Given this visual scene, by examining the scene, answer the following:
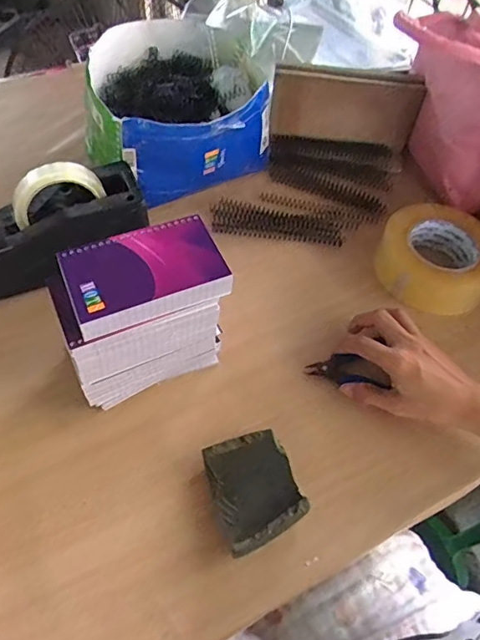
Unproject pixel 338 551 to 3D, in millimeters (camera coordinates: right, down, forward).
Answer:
(85, 201, 431)

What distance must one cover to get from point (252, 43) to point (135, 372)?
0.54 meters

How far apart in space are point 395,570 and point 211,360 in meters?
0.32

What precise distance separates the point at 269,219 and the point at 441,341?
10.25 inches

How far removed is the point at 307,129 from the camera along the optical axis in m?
0.71

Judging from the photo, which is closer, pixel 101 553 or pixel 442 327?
pixel 101 553

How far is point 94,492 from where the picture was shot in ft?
1.46

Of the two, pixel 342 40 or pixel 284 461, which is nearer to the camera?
pixel 284 461

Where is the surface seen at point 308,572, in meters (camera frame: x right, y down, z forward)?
(0.057, 0.213, 0.421)

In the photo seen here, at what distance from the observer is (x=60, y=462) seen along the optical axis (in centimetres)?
45.9

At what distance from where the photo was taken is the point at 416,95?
630mm

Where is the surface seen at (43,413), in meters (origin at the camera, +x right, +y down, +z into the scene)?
(-0.190, 0.090, 0.477)

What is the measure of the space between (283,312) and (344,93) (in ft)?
1.15

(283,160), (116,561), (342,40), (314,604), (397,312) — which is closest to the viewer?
(116,561)

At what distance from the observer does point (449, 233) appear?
60.8 centimetres

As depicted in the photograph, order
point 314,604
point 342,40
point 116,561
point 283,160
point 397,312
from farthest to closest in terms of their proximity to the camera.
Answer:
point 342,40 → point 283,160 → point 314,604 → point 397,312 → point 116,561

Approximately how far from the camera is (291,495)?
43.6cm

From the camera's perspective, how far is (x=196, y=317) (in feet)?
1.44

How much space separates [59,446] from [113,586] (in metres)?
0.13

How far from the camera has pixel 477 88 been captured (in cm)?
57.4

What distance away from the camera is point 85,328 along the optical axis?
388mm

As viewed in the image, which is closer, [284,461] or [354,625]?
[284,461]

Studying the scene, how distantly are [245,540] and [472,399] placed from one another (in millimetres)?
241
